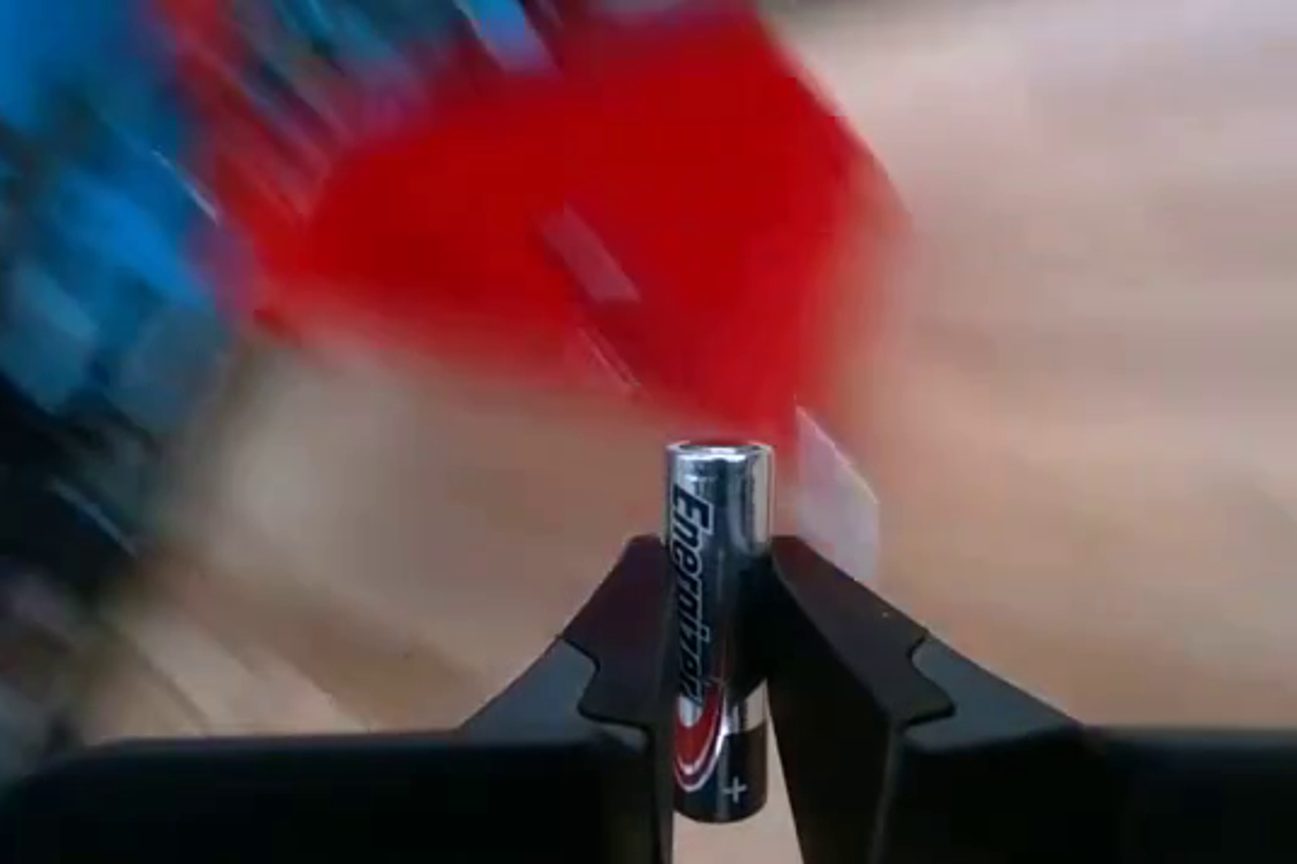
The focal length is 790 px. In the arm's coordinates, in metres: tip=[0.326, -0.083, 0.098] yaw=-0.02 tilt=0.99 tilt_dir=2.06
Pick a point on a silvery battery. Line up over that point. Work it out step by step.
Silvery battery: at (719, 473)
Spot straight below the gripper: (981, 680)
Offset right in the image ≈ 0.010 m (measured in the arm's xy plane; from this camera angle, the point appears left of the landing spot)
Offset up in the image ≈ 0.006 m
Image right, in the arm's axes = (cos(yaw), sin(yaw)) = (cos(-0.02), sin(-0.02)) = (1.000, -0.020)
Image up, in the arm's axes = (-sin(yaw), cos(yaw)) = (0.020, 1.000)
Move = offset right × image right + offset up × image up = 0.010 × (1.000, -0.020) + 0.006 × (0.020, 1.000) = (0.010, 0.006) m
Target = tip + move = (0.326, -0.083) + (0.010, 0.006) = (0.336, -0.077) m
Distance to move = √(0.010² + 0.006²) = 0.012 m
Lined up already (within 0.02 m)? 0.012 < 0.02, so yes
